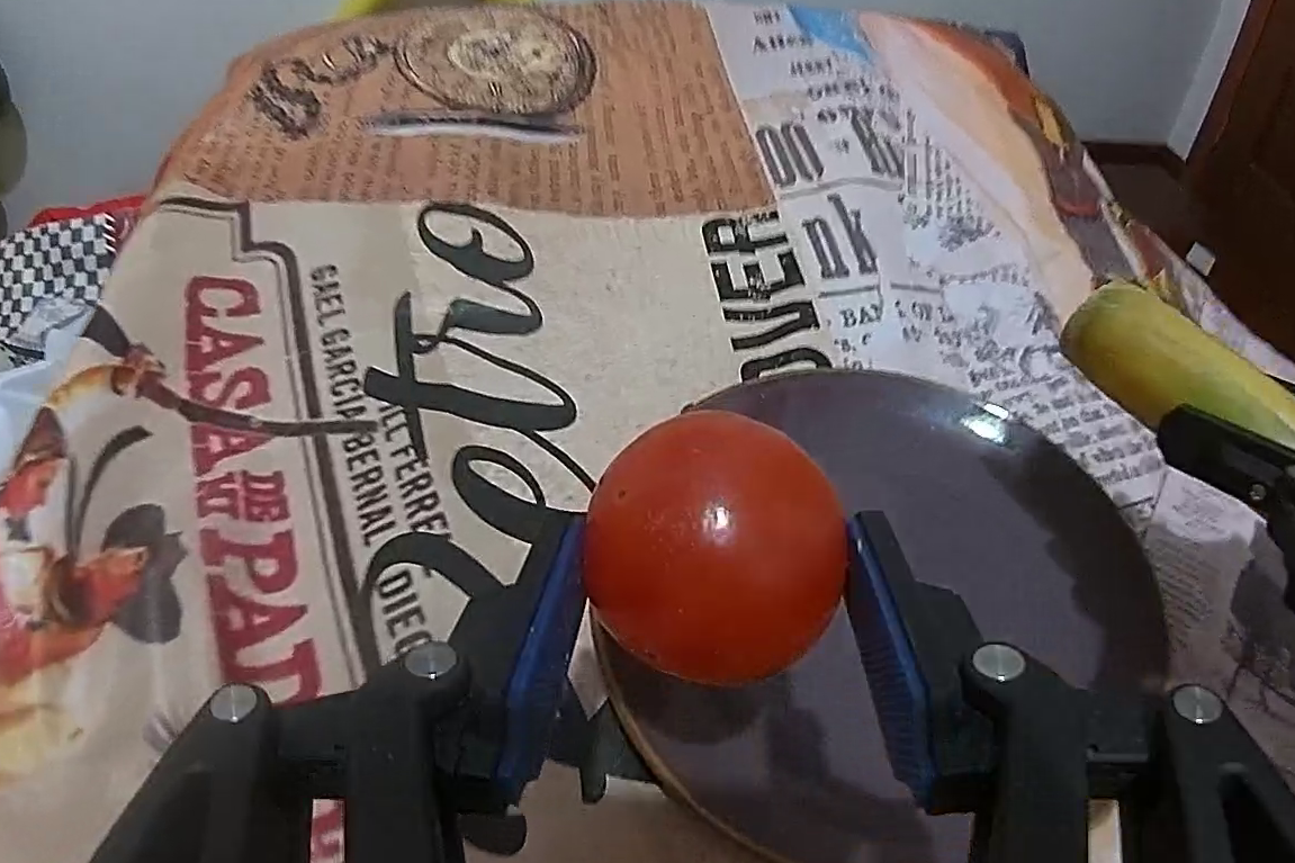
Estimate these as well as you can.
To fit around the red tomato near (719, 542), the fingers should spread 4.4 cm.
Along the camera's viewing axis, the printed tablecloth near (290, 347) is 25.7 cm out.
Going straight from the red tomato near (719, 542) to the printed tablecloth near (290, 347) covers 24.4 cm.
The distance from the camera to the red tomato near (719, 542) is 10.0 cm.
